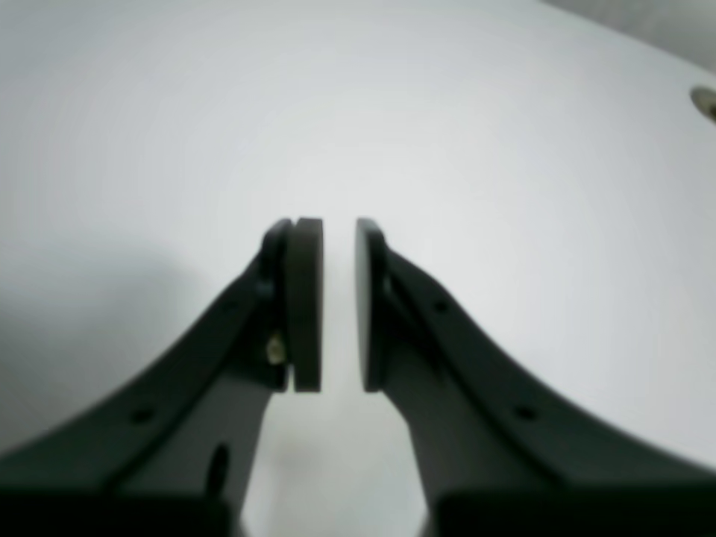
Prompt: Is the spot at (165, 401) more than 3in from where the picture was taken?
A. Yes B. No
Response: B.

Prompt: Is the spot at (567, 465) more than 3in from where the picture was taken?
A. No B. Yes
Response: A.

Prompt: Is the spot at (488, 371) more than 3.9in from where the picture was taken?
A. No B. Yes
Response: A.

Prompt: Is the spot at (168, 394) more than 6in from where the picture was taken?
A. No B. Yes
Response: A.

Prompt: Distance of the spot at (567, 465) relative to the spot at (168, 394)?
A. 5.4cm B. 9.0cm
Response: A.

